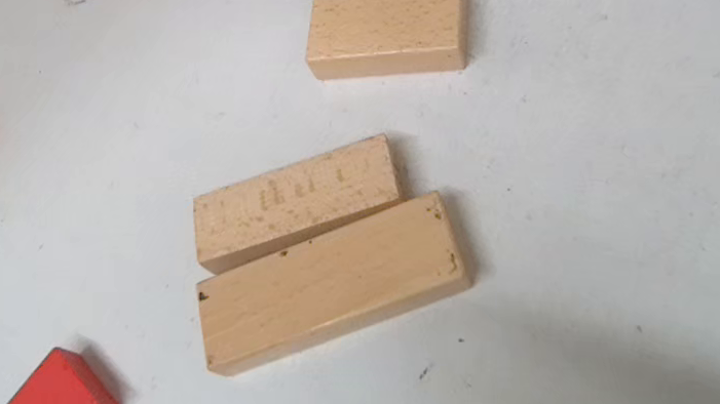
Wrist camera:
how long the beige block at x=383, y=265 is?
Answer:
Around 9.0 centimeters
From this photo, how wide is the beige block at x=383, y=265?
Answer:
Around 3.1 centimeters
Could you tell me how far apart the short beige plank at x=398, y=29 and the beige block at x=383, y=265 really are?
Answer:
Around 8.7 centimeters
